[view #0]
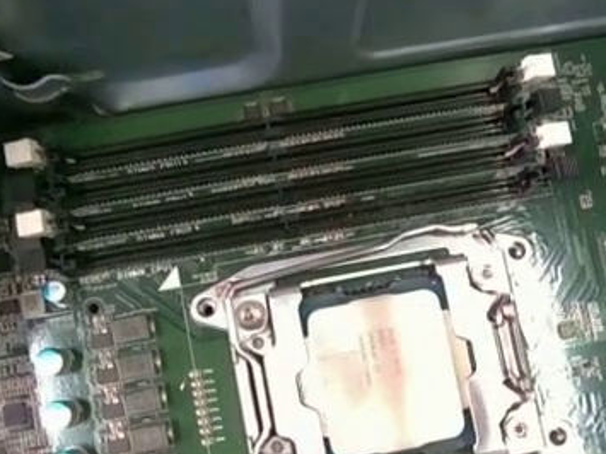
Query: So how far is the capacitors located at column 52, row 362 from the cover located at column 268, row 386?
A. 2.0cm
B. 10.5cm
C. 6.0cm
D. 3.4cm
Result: C
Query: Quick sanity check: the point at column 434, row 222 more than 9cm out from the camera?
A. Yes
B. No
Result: A
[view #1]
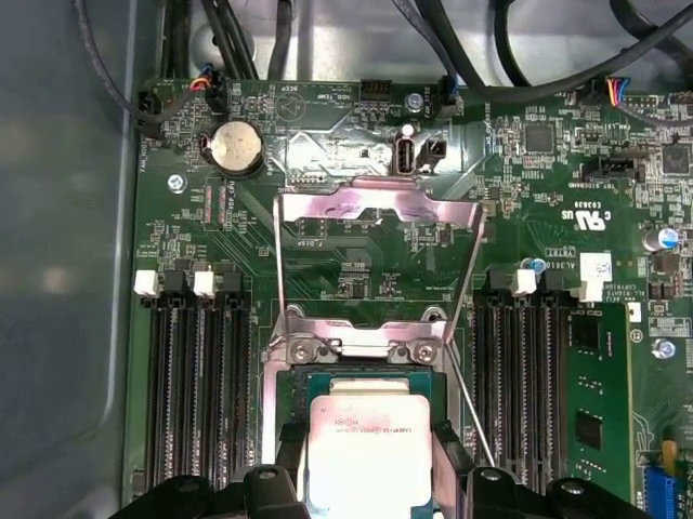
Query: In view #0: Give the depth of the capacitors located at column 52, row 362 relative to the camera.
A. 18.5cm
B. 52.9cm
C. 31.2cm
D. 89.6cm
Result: A
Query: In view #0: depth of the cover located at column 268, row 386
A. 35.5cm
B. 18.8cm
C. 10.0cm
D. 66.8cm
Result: B
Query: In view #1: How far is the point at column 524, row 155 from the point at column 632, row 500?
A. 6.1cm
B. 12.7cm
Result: B
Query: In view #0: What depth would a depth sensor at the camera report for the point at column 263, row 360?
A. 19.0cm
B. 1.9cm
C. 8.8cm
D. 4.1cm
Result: A
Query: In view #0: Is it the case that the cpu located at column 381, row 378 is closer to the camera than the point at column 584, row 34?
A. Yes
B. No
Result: A
